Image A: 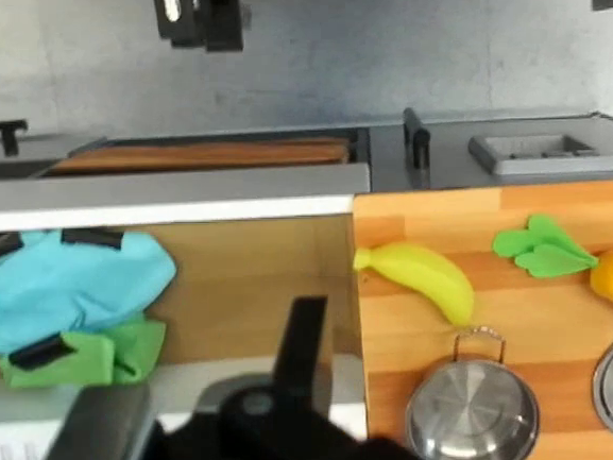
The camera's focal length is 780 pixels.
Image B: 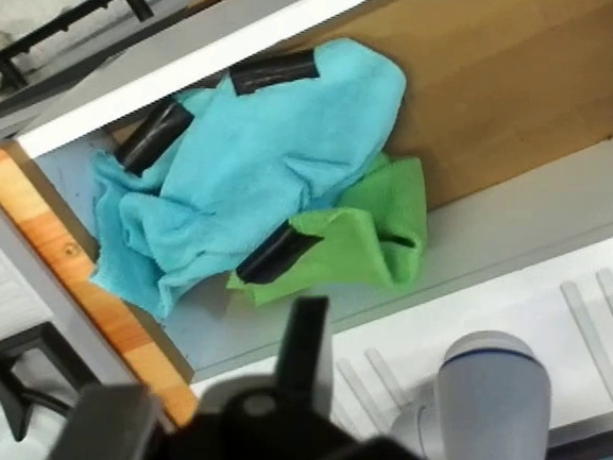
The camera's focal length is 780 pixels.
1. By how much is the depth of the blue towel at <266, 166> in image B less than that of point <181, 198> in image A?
18.8 cm.
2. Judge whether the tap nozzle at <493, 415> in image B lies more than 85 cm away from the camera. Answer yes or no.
No.
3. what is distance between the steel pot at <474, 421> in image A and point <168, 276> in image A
27.0 cm.
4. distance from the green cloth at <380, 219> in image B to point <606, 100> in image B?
15.4 cm.
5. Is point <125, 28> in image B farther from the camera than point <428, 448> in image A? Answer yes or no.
Yes.
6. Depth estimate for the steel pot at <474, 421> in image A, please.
58.1 cm.
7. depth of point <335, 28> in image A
109.8 cm.
